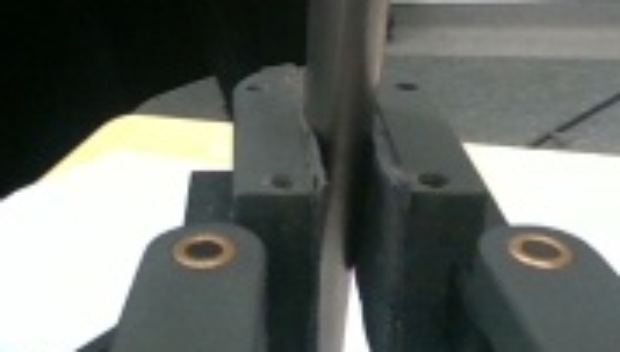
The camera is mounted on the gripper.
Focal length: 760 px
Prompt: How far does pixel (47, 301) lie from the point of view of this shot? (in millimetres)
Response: Approx. 481 millimetres

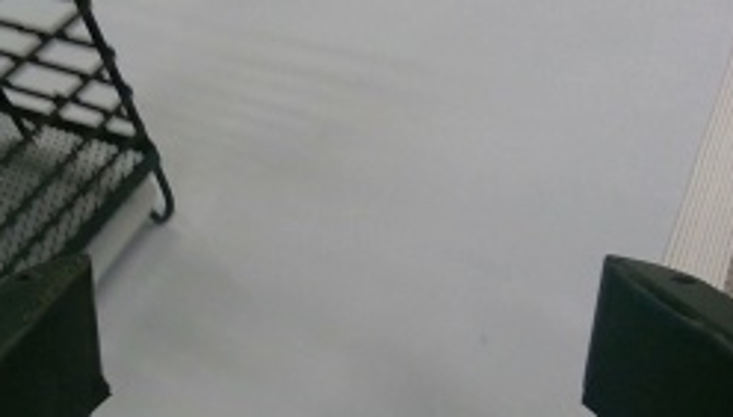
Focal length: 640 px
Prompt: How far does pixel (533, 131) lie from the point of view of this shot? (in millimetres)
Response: Approx. 217 millimetres

